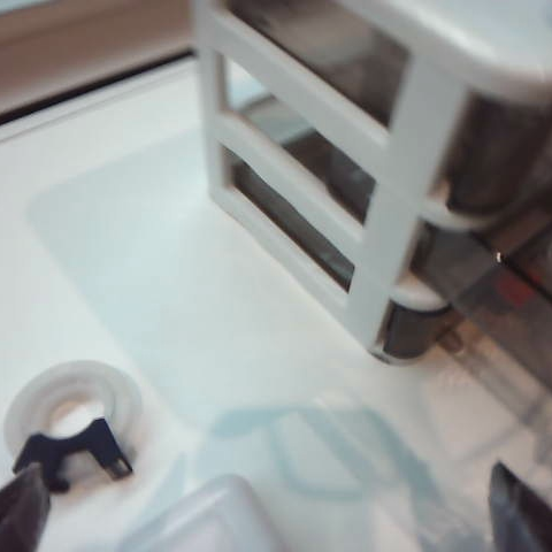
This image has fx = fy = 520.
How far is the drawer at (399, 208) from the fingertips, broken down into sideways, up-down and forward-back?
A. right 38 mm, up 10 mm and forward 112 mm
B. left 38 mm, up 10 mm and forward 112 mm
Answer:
A.
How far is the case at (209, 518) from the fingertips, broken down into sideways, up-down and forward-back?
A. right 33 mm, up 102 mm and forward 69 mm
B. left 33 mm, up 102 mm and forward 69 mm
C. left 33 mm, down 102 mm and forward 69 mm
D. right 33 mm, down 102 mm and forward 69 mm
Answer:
C.
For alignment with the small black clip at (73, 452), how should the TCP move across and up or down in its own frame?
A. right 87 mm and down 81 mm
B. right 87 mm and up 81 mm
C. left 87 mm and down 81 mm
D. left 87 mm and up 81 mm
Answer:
C.
